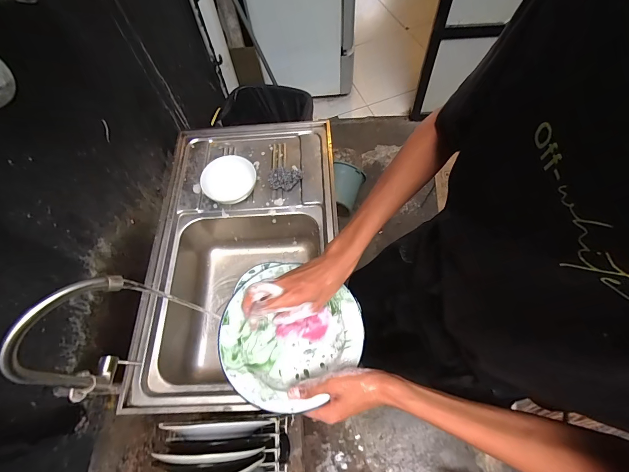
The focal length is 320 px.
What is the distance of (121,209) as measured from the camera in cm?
74.8

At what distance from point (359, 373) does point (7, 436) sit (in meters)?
0.545

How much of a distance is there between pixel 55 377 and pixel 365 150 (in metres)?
1.630

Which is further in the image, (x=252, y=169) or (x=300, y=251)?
(x=300, y=251)

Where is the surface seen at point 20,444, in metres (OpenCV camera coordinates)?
(-0.467, 0.331, 0.502)

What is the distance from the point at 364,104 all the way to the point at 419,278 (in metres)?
1.617

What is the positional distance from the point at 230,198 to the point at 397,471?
1129 mm

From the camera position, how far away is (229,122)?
49.99 inches

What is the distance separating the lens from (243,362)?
1.526 ft

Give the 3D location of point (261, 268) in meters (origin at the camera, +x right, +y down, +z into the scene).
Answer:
(-0.150, 0.092, 0.890)

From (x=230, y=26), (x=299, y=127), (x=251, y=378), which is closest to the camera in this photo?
(x=251, y=378)

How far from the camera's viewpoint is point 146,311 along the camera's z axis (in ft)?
2.330

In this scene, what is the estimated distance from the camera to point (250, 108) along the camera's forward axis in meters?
1.304

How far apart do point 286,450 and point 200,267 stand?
54.9 cm

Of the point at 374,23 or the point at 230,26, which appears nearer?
the point at 230,26

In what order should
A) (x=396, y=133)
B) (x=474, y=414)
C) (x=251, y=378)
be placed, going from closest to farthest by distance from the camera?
(x=474, y=414), (x=251, y=378), (x=396, y=133)

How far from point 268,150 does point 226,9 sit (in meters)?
0.797

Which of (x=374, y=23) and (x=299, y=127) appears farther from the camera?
(x=374, y=23)

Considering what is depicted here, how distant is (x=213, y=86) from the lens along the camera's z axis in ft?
4.291

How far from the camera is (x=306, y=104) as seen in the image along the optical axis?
129.9 cm

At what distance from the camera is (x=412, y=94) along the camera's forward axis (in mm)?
1861

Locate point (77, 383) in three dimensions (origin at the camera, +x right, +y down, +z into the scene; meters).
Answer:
(-0.356, 0.222, 0.474)

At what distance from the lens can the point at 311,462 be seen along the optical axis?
1.165 metres
